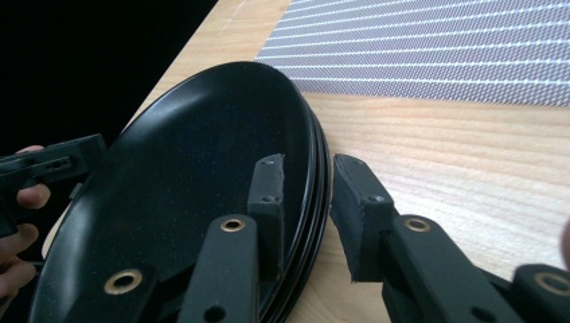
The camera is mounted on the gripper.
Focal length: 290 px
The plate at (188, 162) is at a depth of 23.3 centimetres.
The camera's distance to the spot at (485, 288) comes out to 5.1 centimetres.
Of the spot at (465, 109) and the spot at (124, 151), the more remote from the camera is the spot at (124, 151).
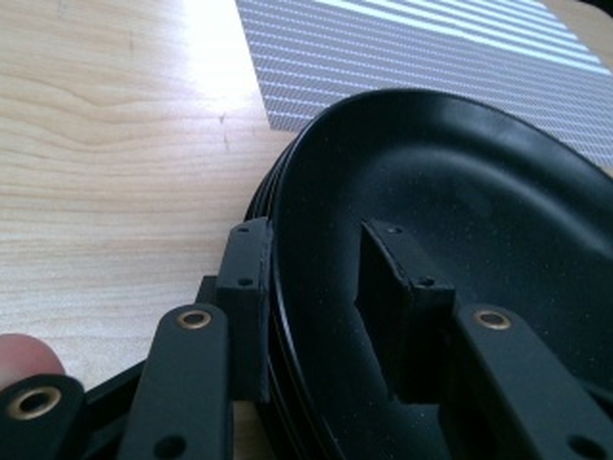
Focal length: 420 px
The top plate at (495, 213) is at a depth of 21.9 centimetres.
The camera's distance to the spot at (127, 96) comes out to 19.2 centimetres.
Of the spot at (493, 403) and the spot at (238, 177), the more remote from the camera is the spot at (238, 177).
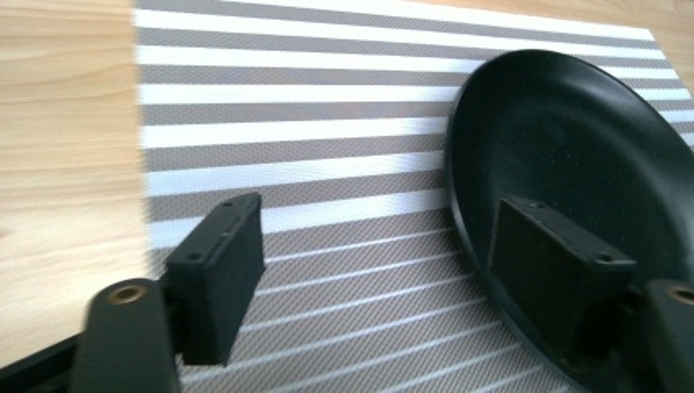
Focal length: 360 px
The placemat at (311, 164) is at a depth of 17.8 centimetres.
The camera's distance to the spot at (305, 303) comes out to 15.4 centimetres.
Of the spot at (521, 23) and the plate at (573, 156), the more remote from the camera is the spot at (521, 23).
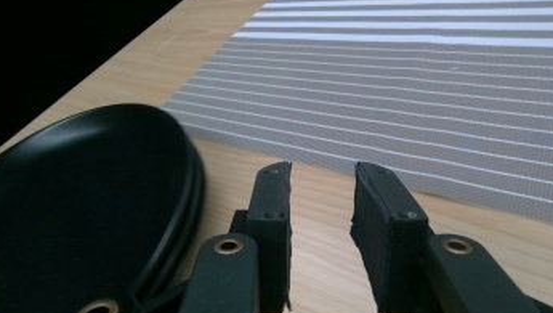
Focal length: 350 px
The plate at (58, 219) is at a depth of 26.1 centimetres.
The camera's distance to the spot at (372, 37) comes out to 32.1 centimetres.
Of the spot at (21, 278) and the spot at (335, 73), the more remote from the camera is the spot at (335, 73).
